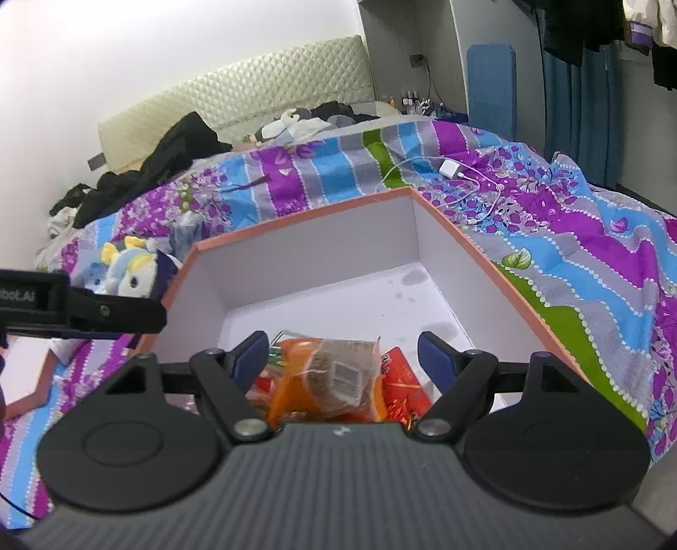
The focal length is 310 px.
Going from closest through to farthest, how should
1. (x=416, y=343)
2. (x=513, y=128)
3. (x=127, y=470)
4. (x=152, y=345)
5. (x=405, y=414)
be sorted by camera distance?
(x=127, y=470) < (x=405, y=414) < (x=152, y=345) < (x=416, y=343) < (x=513, y=128)

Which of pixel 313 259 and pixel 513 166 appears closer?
pixel 313 259

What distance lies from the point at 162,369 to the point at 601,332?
0.372 metres

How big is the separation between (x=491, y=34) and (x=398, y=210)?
1.819m

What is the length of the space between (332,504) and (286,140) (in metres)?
1.386

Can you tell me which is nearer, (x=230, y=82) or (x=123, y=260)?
(x=123, y=260)

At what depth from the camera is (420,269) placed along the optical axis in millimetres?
436

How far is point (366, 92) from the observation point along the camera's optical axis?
1.818m

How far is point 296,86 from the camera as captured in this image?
1709mm

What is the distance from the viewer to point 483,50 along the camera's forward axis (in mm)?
1275

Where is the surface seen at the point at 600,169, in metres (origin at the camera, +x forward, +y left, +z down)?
(1.512, -1.722, -0.621)

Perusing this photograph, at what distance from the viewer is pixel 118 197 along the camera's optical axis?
2.799 ft

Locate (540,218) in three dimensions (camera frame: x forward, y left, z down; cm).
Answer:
(46.2, -34.1, -7.5)

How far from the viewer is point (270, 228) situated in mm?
408

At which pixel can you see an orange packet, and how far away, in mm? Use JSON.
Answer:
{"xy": [326, 377], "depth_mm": 207}

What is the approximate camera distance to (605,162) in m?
1.463

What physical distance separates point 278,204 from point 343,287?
0.331 metres

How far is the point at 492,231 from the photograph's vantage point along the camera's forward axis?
47.4 cm
